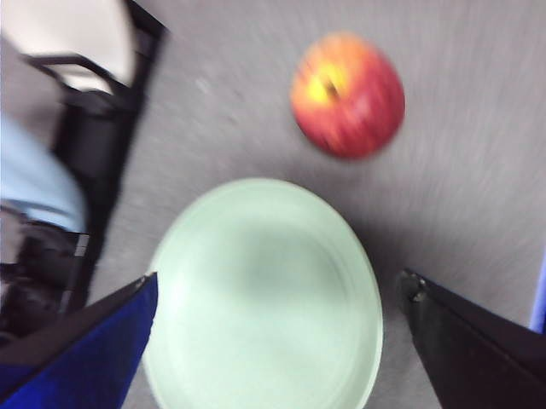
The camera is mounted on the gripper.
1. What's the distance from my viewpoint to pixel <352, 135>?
9.6 in
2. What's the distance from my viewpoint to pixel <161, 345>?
13.0 in
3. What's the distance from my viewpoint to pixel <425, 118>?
11.2 in
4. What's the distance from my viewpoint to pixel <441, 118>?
10.9 in
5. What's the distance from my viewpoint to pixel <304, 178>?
12.6 in
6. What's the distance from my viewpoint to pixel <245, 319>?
12.5 in
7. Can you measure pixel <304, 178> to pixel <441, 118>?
4.4 in
